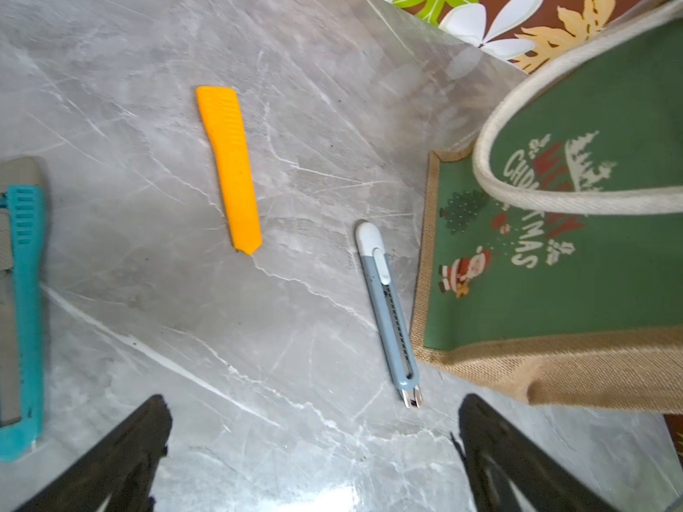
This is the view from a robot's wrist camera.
(1) If the teal cutter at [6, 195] tows the yellow ribbed plastic handle behind it, which way is the pair heading in the image, left or right?
Solution: left
(2) If a crop mistakenly cut the yellow ribbed plastic handle out of the photo, which half was kept, left or right?
Solution: right
(3) In a vertically flipped version of this photo, is the teal cutter on the right or left?
Solution: left
(4) Sweeping a ruler's edge top-to-bottom across the picture, which object does it meet first, the teal cutter or the yellow ribbed plastic handle?
Solution: the yellow ribbed plastic handle
